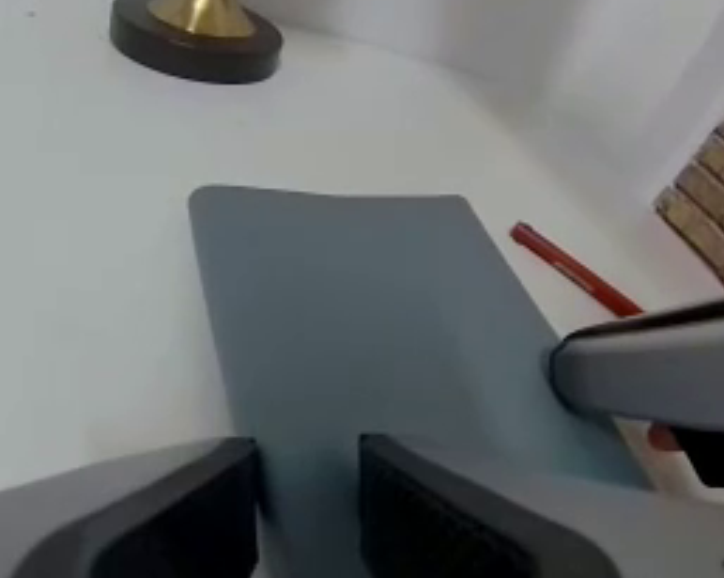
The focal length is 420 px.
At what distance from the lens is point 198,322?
14.1 cm

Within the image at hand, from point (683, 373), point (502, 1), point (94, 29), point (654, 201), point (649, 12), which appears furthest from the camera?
point (654, 201)

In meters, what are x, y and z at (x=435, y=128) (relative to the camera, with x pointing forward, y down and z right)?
(0.346, -0.136, 0.065)

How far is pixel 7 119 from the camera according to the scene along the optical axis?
15.2cm

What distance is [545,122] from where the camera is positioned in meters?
0.527

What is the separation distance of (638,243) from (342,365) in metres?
0.367

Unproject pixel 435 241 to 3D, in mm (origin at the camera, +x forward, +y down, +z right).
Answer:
(197, -22, 34)

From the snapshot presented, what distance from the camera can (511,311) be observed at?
0.618 ft

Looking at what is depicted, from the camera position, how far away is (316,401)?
5.40 inches

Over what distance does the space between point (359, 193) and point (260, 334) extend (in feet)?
0.396

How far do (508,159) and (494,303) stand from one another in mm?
233

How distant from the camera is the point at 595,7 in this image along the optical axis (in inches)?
20.89

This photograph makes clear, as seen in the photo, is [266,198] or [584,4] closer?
[266,198]

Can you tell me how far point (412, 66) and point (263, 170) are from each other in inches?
12.79

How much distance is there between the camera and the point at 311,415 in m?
0.134

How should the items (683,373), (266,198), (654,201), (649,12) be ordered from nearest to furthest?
1. (683,373)
2. (266,198)
3. (649,12)
4. (654,201)

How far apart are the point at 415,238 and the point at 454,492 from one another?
4.95 inches

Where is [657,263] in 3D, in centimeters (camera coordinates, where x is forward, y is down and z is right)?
(37.1, -1.6, 28.2)

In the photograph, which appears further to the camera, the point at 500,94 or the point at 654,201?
the point at 654,201

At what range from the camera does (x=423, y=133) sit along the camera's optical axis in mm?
326

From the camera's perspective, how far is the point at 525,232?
268 millimetres

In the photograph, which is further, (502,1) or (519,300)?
(502,1)

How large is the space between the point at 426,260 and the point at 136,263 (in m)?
0.119
